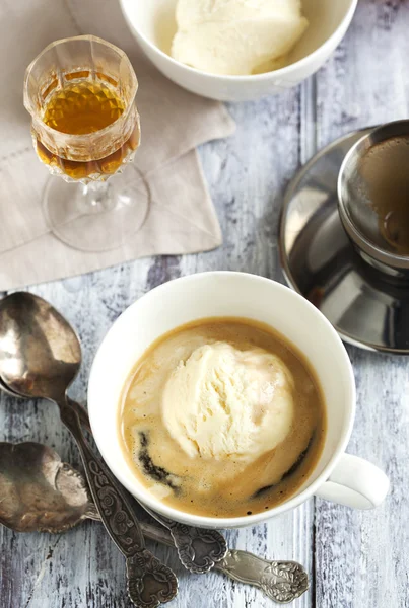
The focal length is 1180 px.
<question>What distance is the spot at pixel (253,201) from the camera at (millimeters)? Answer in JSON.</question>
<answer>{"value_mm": 538}</answer>
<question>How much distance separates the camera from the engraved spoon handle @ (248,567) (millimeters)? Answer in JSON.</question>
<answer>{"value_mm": 460}</answer>
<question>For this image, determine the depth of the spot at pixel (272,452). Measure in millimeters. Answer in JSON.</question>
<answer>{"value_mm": 450}</answer>
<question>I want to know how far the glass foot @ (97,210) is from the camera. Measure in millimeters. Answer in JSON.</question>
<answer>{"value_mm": 539}</answer>
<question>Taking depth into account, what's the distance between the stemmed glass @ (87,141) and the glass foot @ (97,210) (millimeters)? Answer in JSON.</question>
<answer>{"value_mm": 63}</answer>
